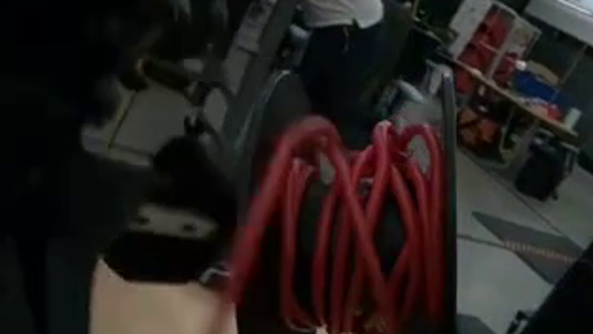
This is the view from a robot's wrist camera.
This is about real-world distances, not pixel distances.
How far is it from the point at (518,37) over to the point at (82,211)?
588cm.

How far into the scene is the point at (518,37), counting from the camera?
554cm.

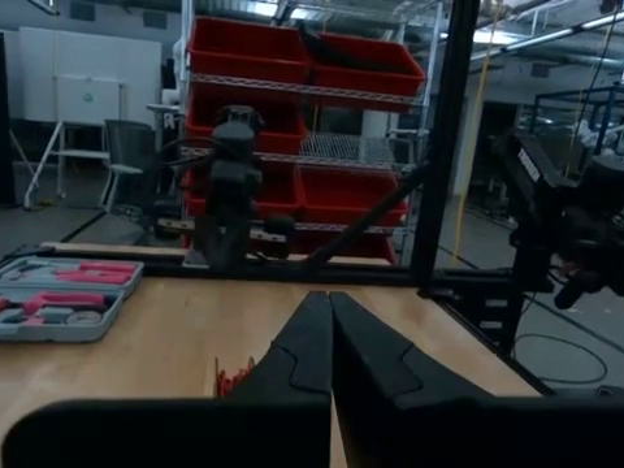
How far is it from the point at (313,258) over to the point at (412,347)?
71cm.

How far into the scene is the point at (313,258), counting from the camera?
79cm.

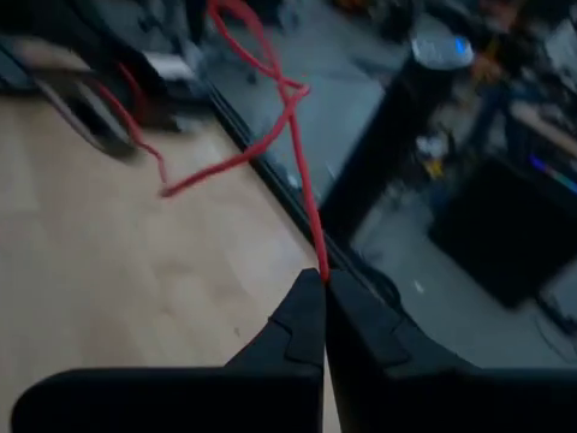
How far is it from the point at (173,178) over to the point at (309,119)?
244cm.

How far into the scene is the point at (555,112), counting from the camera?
215cm.

